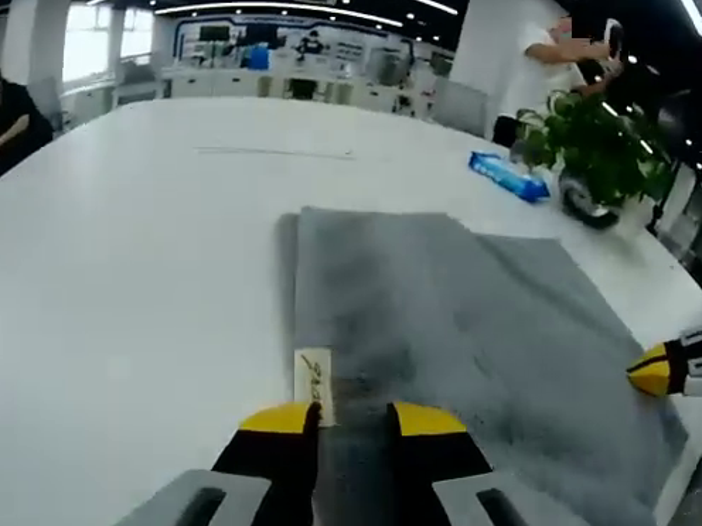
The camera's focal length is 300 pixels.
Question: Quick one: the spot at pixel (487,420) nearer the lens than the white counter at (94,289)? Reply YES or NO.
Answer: YES

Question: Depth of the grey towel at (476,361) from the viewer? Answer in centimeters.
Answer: 15 centimeters

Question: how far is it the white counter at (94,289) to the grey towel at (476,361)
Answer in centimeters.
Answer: 25 centimeters

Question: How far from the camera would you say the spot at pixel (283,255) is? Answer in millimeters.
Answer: 219 millimeters

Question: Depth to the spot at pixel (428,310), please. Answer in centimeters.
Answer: 19 centimeters

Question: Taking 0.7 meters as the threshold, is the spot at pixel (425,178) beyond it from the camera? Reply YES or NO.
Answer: NO

